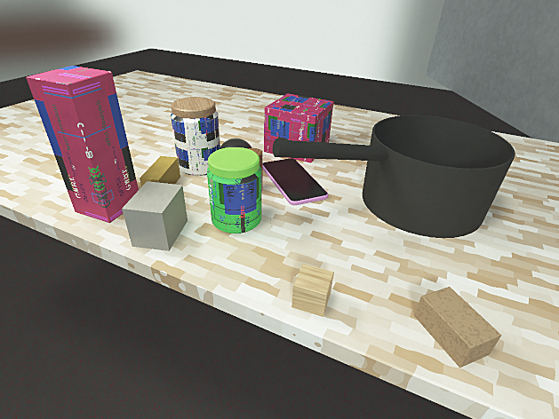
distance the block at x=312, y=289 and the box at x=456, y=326 14.5 centimetres
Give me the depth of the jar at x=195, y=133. 59.2 centimetres
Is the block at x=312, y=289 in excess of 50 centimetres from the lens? nope
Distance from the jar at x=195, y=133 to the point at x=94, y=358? 108.9 centimetres
